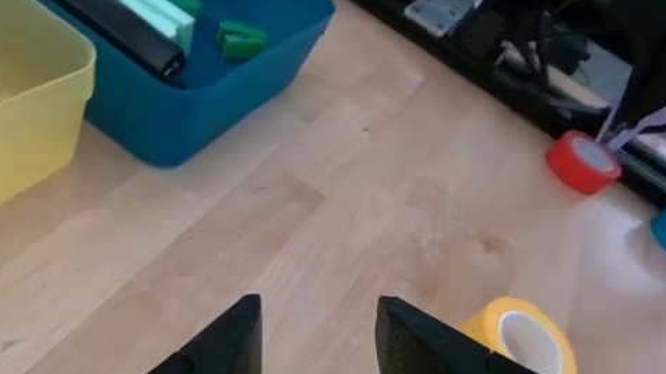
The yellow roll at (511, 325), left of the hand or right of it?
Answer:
Right
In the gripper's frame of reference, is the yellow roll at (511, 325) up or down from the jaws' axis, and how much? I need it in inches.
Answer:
Down by 3.5 inches
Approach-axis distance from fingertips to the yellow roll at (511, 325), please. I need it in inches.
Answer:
5.3 inches
